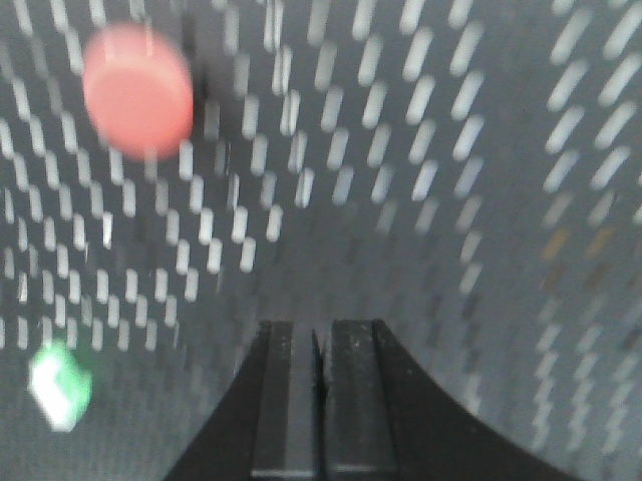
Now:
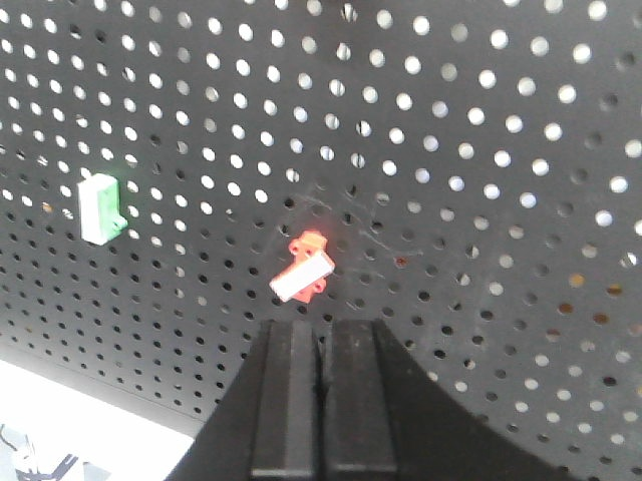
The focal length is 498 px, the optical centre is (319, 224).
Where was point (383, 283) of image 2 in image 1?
hidden
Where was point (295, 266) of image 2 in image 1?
hidden
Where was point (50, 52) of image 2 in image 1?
out of view
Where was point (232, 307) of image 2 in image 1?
hidden
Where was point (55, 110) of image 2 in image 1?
out of view
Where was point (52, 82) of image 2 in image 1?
out of view
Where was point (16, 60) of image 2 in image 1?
out of view
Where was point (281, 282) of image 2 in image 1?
hidden
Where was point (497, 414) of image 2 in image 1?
[531, 450]
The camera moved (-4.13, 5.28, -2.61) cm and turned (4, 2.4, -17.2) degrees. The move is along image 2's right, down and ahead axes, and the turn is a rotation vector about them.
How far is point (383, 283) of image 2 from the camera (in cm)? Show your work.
Same point in image 1: hidden, so can't triangulate
Estimated depth ≈ 26.3 cm
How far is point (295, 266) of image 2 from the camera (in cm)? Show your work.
Same point in image 1: hidden, so can't triangulate
Estimated depth ≈ 26.3 cm
